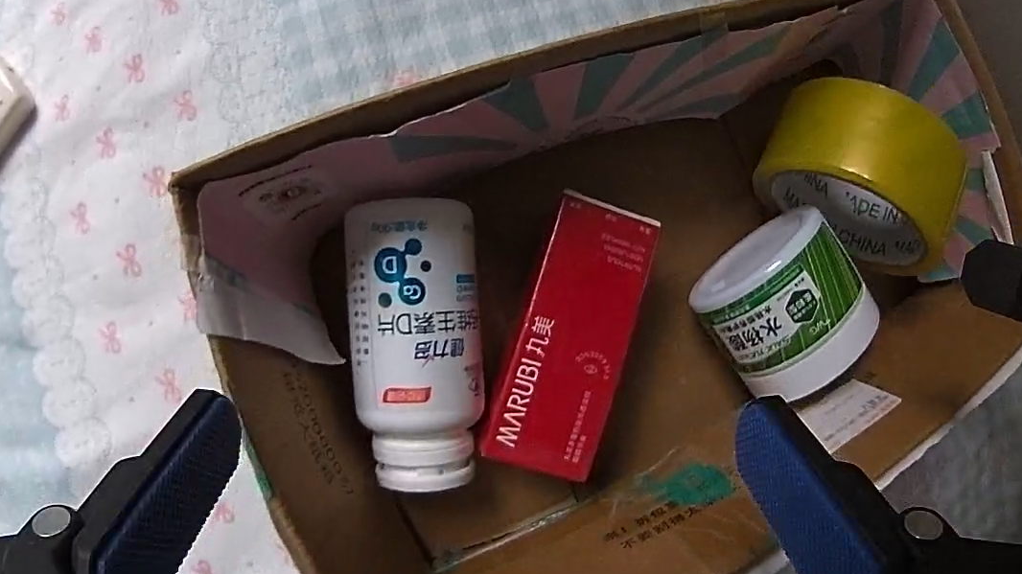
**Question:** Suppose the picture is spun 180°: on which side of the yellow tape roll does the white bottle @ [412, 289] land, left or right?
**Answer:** right

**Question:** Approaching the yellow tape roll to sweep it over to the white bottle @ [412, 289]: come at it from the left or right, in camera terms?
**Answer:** right

